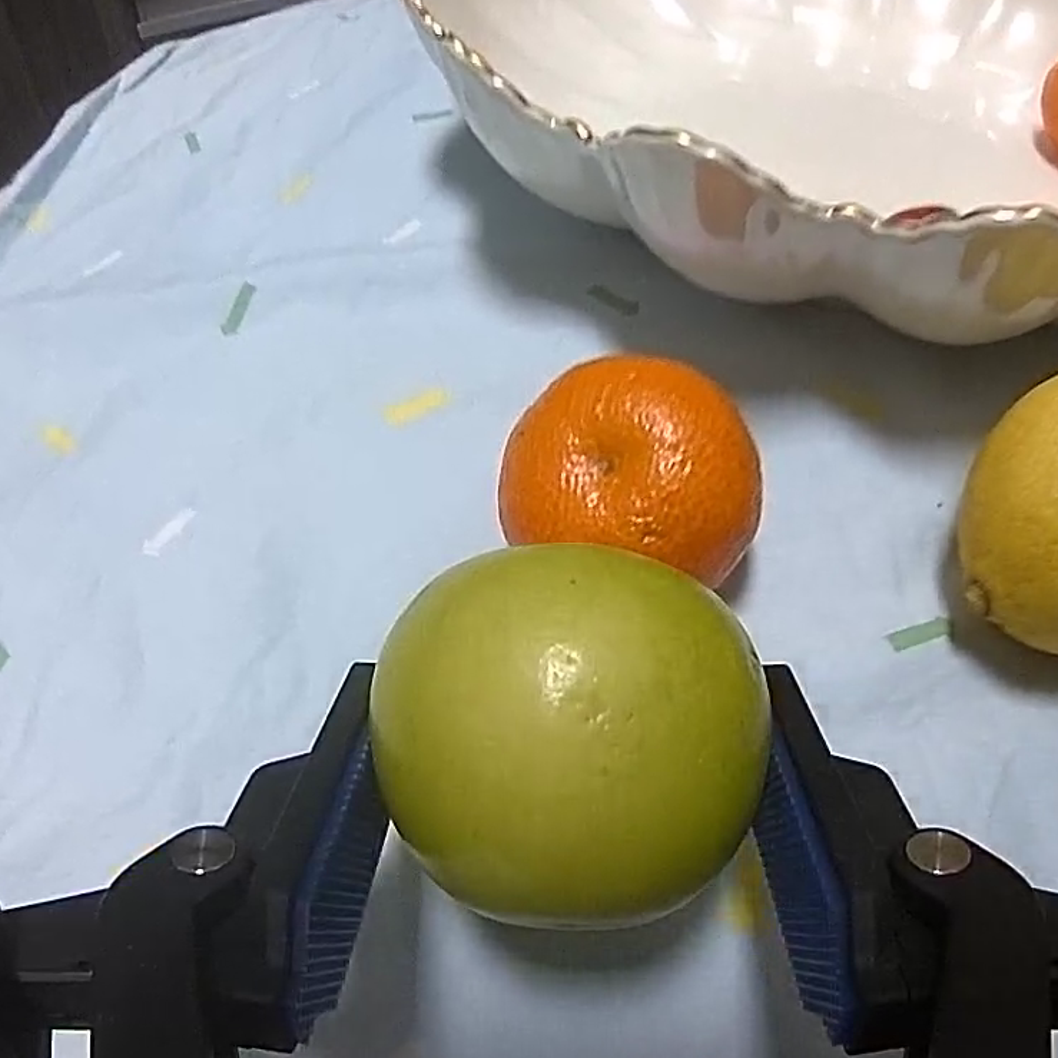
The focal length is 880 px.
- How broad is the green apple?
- 0.042m.
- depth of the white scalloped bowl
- 0.292m.
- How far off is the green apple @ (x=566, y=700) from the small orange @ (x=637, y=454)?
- 0.066m.
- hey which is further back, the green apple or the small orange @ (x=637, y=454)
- The small orange.
